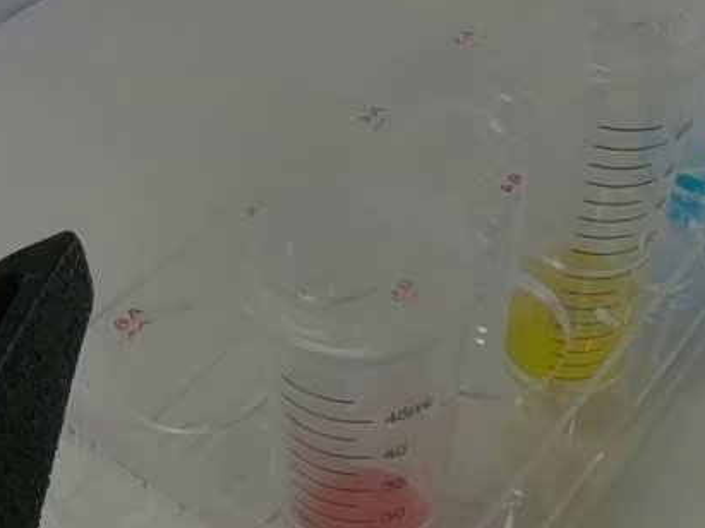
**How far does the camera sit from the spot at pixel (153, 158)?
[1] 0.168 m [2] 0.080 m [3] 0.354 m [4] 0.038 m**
[3] 0.354 m

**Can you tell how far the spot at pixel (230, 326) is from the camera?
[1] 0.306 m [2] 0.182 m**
[1] 0.306 m

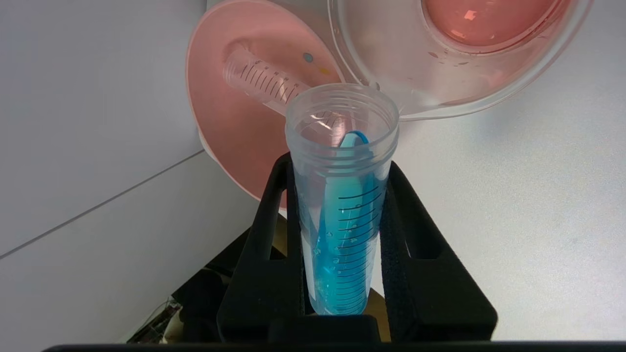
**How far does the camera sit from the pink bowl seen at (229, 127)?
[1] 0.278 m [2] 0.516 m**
[1] 0.278 m

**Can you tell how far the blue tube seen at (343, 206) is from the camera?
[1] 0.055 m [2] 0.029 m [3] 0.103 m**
[3] 0.103 m

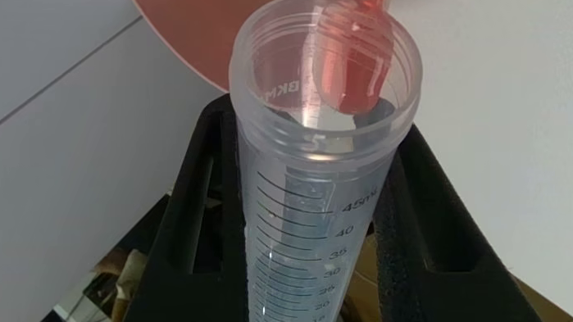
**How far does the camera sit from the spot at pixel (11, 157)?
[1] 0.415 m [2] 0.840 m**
[1] 0.415 m

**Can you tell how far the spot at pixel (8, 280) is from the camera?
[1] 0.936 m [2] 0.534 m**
[2] 0.534 m

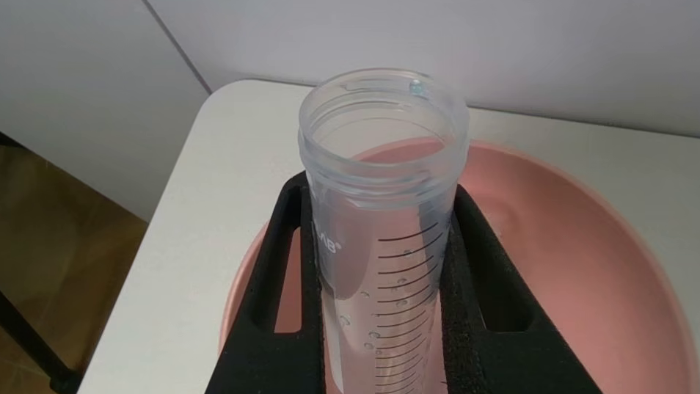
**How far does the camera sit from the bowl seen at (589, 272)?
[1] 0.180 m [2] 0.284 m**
[1] 0.180 m

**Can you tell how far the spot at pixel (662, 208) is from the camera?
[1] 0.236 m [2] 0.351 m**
[1] 0.236 m

